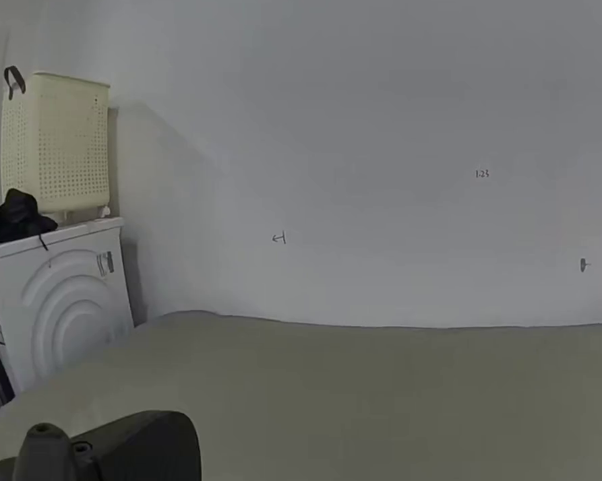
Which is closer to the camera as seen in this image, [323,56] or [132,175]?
[323,56]

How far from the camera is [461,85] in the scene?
3.276 feet

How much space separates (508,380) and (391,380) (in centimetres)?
26.2

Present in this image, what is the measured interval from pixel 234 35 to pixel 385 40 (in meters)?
0.53

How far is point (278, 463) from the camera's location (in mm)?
562

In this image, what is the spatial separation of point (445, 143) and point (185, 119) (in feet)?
2.95

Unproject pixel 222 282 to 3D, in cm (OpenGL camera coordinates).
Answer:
(-28.2, -14.6, -135.8)

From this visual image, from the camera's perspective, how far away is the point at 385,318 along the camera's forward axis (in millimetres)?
1179

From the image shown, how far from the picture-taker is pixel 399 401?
707mm

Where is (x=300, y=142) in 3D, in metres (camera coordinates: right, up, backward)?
(-0.010, 0.306, -1.189)

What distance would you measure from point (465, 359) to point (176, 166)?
44.91 inches

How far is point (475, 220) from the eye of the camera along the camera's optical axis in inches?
41.13

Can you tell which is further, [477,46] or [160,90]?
[160,90]

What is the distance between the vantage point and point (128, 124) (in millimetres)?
1409

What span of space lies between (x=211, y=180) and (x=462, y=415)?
3.493 ft

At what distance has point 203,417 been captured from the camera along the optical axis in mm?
709

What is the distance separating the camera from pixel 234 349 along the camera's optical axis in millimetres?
1034

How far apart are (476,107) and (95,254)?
4.272 feet

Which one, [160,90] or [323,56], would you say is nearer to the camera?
[323,56]

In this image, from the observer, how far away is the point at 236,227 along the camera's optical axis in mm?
1307

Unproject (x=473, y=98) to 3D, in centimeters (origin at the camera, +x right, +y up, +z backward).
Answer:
(48.7, 43.0, -99.3)
